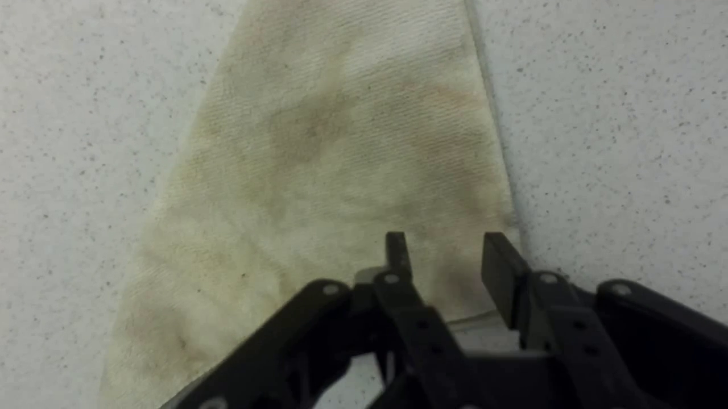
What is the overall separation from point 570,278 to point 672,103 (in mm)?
98

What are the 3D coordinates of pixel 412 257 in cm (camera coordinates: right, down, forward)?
(2.5, 2.8, 22.4)

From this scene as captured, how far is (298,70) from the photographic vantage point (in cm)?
20.8

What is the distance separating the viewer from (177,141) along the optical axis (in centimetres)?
22.6

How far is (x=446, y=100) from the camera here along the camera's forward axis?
207mm

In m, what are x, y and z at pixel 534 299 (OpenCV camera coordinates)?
(0.049, 0.027, 0.120)

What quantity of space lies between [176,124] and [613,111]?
8.76 inches

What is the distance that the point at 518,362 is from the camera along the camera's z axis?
3.68 inches

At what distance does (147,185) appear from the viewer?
0.760 feet

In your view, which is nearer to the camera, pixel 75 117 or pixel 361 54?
pixel 361 54

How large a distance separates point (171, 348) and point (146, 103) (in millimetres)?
139

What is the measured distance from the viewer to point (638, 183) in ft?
0.684

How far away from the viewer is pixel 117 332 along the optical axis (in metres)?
0.248

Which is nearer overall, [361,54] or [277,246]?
[361,54]

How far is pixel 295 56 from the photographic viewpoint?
20.7cm

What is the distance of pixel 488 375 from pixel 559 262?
0.151 metres

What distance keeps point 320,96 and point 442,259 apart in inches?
4.17

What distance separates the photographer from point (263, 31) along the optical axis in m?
0.206

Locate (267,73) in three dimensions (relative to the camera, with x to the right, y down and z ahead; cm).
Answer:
(-4.9, -6.6, 21.0)

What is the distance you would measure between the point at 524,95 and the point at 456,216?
2.67 inches
